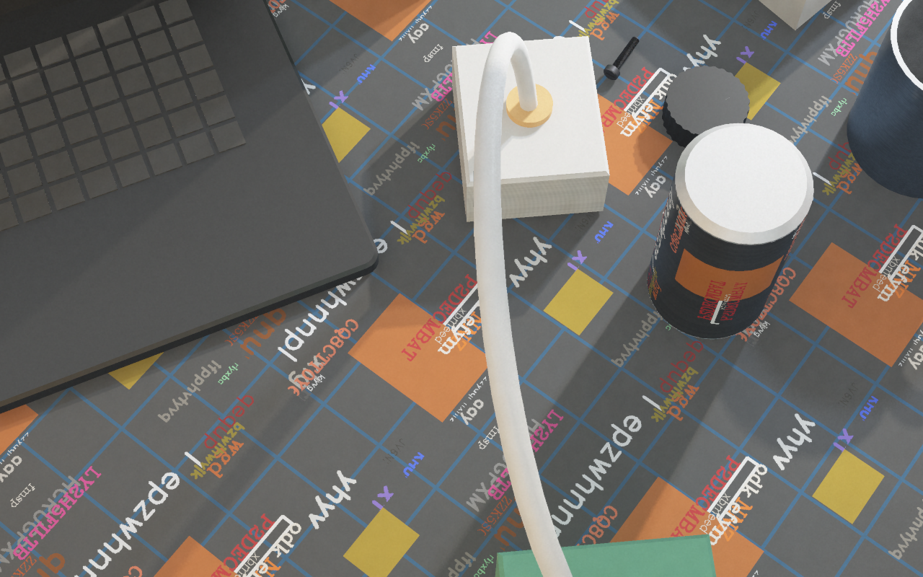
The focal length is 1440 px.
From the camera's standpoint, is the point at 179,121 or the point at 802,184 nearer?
the point at 802,184

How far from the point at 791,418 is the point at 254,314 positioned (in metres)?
0.292

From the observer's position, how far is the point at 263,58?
84.6 centimetres

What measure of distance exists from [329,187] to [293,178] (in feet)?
0.071

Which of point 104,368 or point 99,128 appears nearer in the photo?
point 104,368

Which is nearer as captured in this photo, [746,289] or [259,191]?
[746,289]

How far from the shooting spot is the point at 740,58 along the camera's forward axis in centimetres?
86.0

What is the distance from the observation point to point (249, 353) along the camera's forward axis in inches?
30.71

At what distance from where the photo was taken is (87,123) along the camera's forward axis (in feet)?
2.709

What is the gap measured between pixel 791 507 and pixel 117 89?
444 mm

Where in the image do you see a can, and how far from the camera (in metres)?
(727,228), 0.675 metres

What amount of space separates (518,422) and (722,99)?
0.393 metres

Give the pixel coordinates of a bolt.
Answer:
(614,68)

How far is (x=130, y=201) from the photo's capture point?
2.643 ft

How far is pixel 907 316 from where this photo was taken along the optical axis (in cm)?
78.9

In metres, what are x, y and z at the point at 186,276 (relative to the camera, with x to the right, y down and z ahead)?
(-0.150, -0.006, 0.786)

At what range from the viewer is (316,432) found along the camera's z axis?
0.761 metres

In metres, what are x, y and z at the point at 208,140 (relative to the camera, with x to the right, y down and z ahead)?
(-0.144, -0.084, 0.821)

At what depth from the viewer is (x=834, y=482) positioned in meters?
0.750
